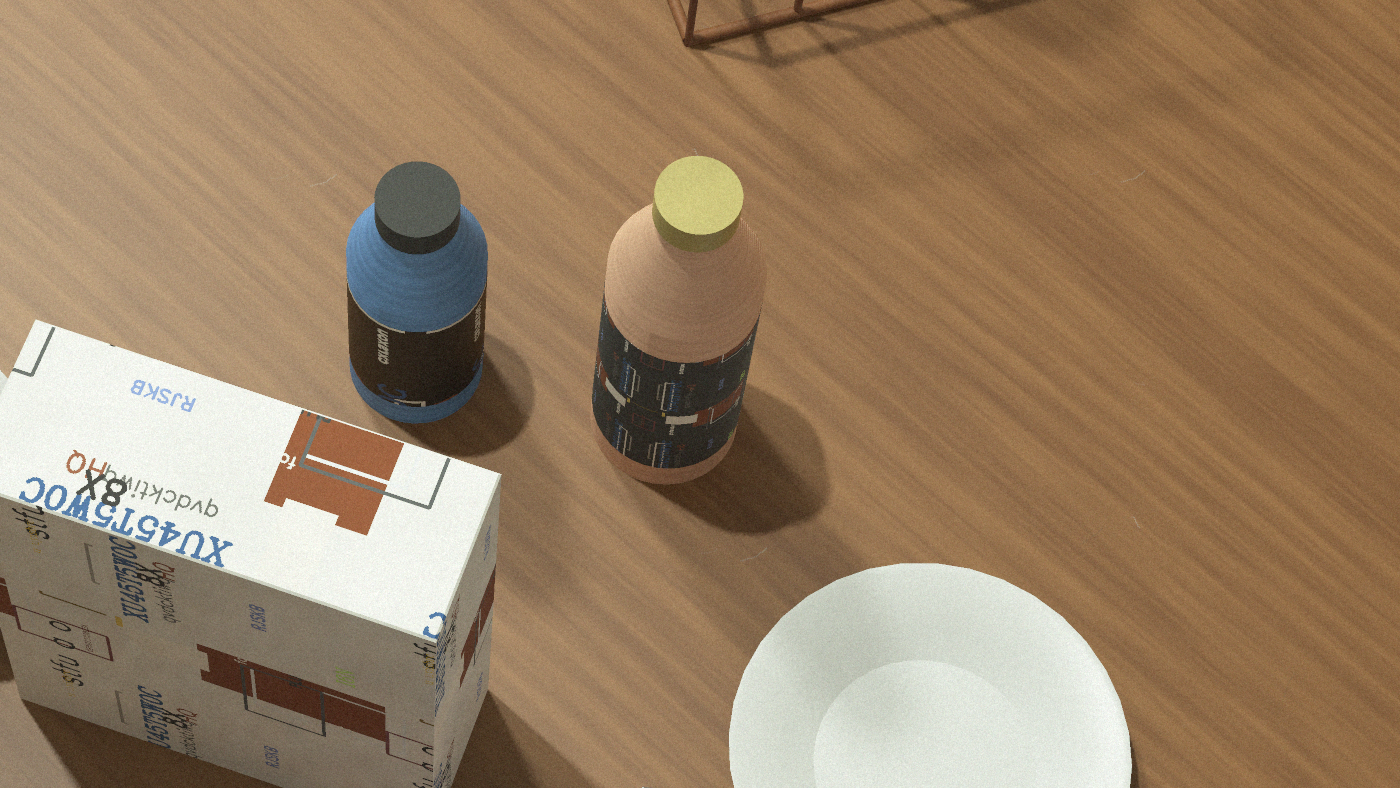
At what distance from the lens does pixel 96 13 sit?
1414 mm

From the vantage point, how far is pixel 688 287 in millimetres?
1218

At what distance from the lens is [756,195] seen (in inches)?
55.17

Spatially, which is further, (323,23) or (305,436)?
(323,23)

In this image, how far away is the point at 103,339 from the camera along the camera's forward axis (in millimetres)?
1354

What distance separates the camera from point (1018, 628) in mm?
1315

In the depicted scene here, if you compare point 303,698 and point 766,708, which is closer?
point 303,698

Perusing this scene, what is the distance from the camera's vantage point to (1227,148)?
4.680 ft

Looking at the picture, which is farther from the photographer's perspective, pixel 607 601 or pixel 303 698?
pixel 607 601

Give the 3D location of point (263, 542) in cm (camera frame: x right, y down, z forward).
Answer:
(-13.6, 4.6, 111.3)

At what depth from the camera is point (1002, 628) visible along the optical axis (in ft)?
4.319

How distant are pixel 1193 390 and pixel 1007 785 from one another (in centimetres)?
18.2

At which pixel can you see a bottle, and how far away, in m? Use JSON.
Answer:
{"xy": [678, 326], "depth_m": 1.229}

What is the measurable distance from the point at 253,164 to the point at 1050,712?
0.375 m

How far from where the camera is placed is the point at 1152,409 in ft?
4.510

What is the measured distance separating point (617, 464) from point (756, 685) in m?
0.107

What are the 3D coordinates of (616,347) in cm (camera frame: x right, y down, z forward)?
(-3.0, -1.6, 126.5)

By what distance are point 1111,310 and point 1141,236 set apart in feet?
0.117
